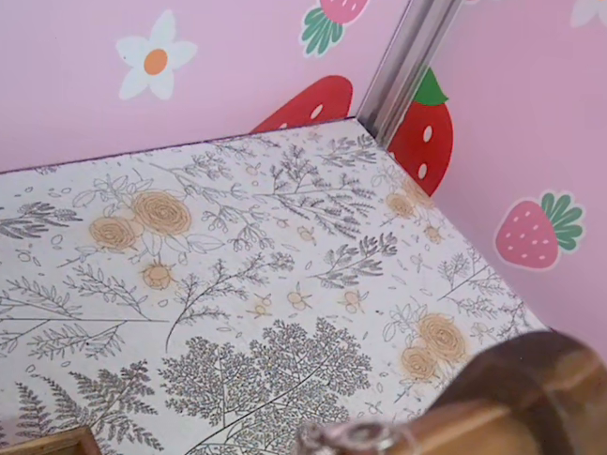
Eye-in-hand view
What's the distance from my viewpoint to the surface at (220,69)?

Roughly 49.6 centimeters from the viewpoint.

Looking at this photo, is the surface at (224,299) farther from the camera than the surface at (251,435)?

Yes.

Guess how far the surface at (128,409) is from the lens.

32.6 centimeters.

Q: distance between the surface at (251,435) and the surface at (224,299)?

It's about 9.2 centimeters.

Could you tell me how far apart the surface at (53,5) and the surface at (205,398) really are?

Around 21.9 centimeters, point to point.

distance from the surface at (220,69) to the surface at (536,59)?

They're about 26.7 centimeters apart.

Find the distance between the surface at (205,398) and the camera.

Depth: 34.6 centimeters.

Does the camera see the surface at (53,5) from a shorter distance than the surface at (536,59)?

Yes.

